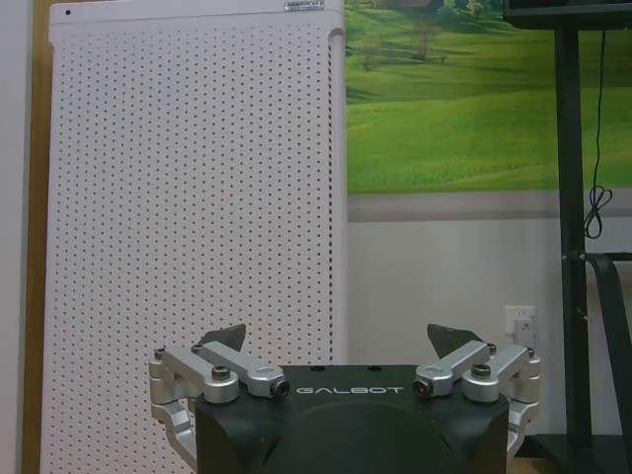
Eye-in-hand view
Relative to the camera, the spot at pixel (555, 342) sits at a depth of 110.8 cm.
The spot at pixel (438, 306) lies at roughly 114.2 cm from the camera.
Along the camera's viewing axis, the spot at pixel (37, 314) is 75.7 cm out.
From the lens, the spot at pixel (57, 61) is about 70.5 cm away.
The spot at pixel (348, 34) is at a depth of 119.3 cm.
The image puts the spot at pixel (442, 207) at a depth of 115.0 cm.
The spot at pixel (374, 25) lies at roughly 118.7 cm from the camera.
